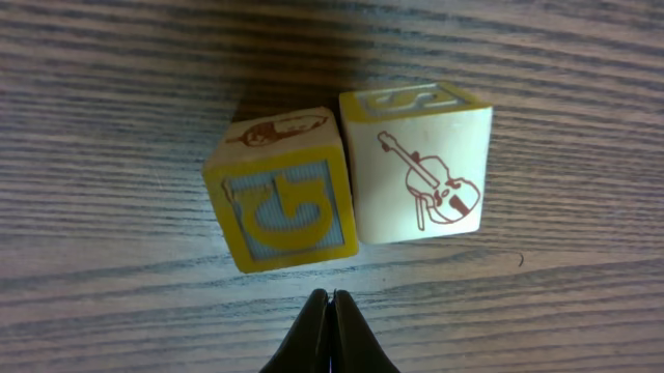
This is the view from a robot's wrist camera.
If the yellow-faced block near 275,175 were moved to the other side of the cream picture block near 416,127, which way would it travel in the picture, right or left?
right
Which way do you tap the yellow-faced block near 275,175, left or right in this view, to close the gap between it and the cream picture block near 416,127?
right
